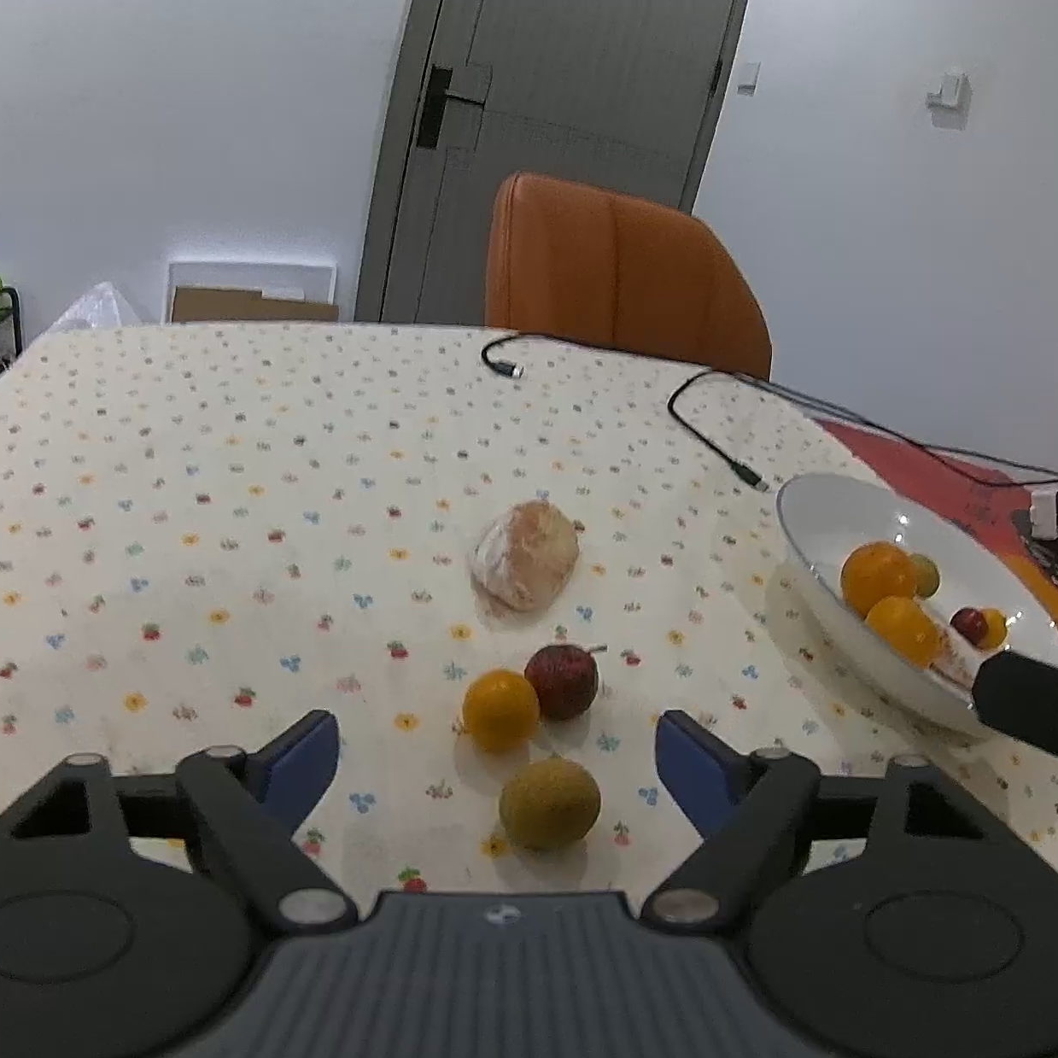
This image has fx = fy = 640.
Operator: 0.053 meters wide hole, the round yellow-brown fruit @ (499, 710) pass or not
Robot: yep
Operator: width check, the yellow-green round fruit @ (552, 799) vs 0.013 meters: is it wider
Robot: yep
Operator: If I'm looking through this camera, how far away is the round yellow-brown fruit @ (499, 710), in metres?
Robot: 0.187 meters
Operator: Estimate depth: the round orange @ (898, 618). Give it in metres.
Robot: 0.242 meters
